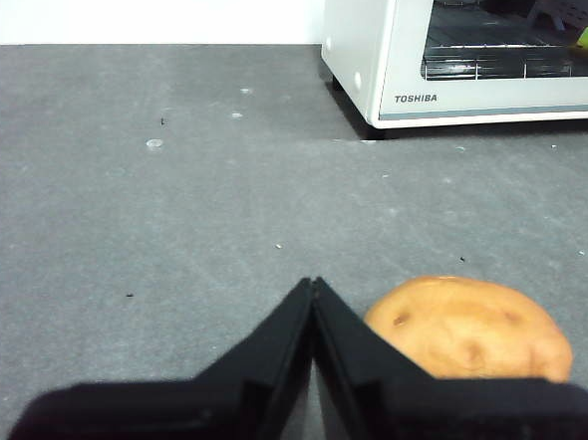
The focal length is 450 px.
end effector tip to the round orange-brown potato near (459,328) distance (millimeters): 94
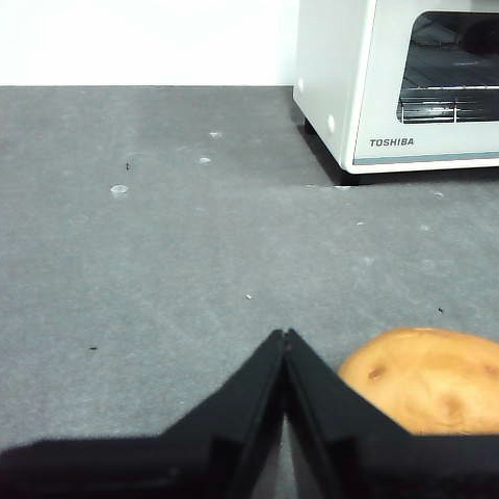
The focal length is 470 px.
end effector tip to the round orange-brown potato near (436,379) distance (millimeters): 94
